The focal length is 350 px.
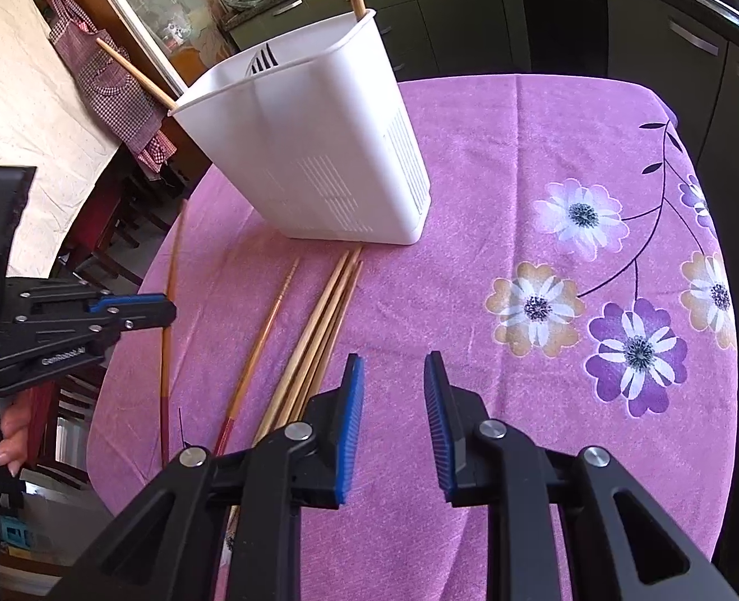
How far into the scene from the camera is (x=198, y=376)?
0.890 feet

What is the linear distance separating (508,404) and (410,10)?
167.8 cm

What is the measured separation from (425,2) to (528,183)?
151.7cm

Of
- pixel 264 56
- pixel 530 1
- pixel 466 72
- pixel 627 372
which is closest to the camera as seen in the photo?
pixel 627 372

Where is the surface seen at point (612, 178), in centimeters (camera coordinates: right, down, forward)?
(19.1, -9.5, 21.0)

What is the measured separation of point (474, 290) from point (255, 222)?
0.759ft

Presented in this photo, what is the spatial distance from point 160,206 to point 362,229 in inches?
95.14

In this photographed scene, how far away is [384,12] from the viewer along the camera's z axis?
3.805ft

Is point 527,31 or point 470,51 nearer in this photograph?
point 527,31

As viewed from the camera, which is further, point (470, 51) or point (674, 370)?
point (470, 51)

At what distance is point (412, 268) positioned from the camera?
24.1 cm

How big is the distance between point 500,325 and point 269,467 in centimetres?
16.8

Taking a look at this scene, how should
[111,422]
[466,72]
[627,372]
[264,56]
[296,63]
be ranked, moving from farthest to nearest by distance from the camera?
[466,72] → [111,422] → [264,56] → [627,372] → [296,63]

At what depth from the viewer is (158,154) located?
1.112m

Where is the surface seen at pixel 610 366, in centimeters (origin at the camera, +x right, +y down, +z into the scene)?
(13.7, 4.0, 16.1)

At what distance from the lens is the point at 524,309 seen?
0.646ft

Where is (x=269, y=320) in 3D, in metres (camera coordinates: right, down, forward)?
(-0.078, 0.016, 0.265)

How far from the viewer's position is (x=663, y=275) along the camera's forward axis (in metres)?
0.166

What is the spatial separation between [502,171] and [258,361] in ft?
0.805

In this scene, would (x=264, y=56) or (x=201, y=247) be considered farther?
(x=201, y=247)

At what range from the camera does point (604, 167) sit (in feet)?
0.712

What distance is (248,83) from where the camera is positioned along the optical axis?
14.0cm

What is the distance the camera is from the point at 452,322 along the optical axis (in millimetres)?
213
